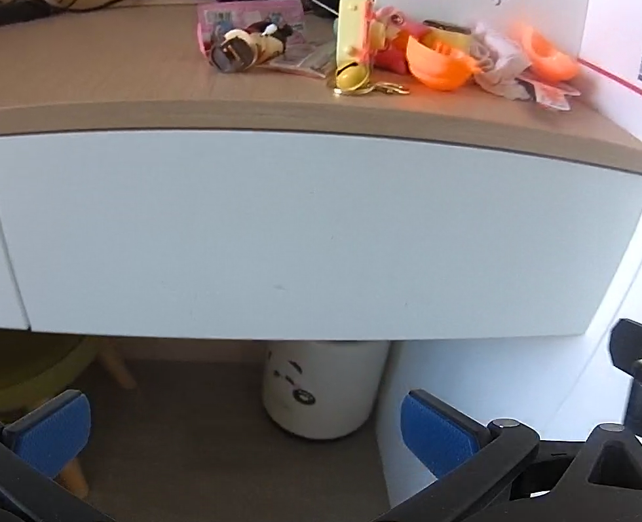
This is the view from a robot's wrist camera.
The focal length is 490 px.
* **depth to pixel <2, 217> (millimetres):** 256
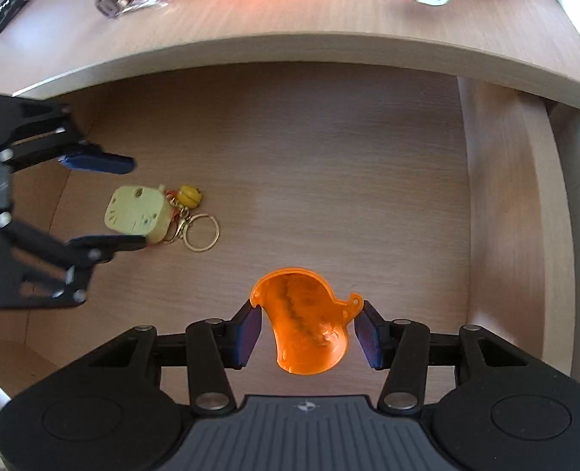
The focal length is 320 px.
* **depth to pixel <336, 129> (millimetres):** 237
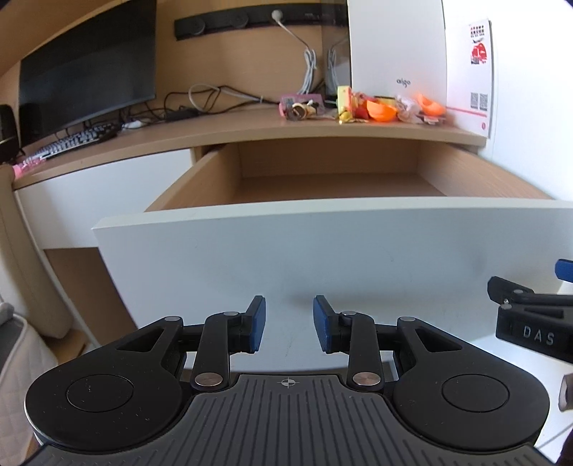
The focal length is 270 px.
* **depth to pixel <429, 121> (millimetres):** 345
